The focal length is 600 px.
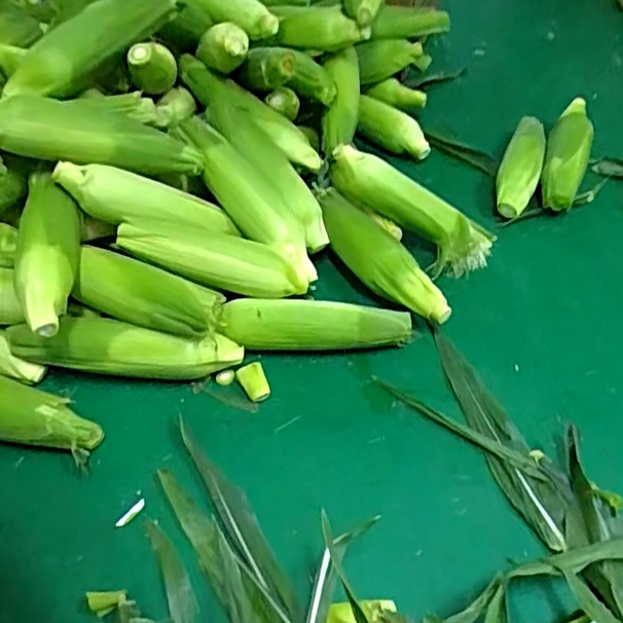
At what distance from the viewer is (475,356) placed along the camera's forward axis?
66.2 centimetres

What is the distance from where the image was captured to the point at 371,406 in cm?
60.8

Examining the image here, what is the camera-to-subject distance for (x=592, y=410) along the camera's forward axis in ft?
2.027

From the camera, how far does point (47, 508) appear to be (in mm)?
536

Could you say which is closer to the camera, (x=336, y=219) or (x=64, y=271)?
(x=64, y=271)

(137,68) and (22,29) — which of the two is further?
(22,29)

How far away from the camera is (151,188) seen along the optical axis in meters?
0.642

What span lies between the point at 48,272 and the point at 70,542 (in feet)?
0.777

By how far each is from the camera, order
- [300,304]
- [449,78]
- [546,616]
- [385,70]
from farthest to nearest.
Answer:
[449,78] > [385,70] > [300,304] > [546,616]

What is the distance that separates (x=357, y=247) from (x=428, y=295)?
0.369ft

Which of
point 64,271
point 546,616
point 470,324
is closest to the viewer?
point 546,616

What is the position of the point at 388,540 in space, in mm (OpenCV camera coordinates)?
(66, 196, 516)

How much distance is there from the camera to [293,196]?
707mm

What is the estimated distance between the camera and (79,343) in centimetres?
59.3

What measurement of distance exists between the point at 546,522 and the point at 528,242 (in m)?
0.395

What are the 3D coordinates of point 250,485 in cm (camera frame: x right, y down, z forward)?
(-5.5, 15.7, 54.4)

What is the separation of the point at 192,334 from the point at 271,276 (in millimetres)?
107

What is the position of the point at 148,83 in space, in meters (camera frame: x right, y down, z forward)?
(-0.196, -0.274, 0.724)

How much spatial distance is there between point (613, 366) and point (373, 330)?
10.48 inches

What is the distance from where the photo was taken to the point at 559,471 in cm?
55.2

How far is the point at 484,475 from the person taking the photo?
54.9 cm

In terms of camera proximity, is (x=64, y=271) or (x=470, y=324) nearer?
(x=64, y=271)

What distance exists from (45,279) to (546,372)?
51.4cm
